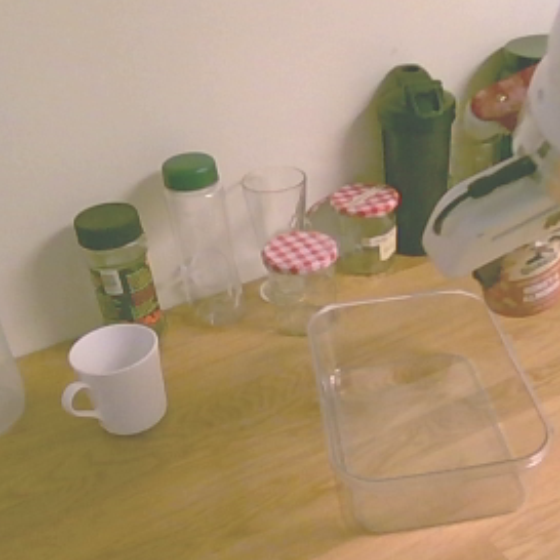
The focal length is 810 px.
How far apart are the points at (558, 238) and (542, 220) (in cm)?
12.3
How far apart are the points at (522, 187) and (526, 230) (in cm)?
4.7
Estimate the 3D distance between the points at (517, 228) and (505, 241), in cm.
1.3
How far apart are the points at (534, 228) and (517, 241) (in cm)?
1.4
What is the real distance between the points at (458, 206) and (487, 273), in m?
0.13
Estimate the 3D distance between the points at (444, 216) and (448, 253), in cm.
3.6
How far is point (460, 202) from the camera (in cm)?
48.7
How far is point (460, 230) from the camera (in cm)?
50.4
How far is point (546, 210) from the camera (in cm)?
53.8
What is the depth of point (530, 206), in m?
0.51
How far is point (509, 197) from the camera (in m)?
0.50
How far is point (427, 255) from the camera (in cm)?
55.4
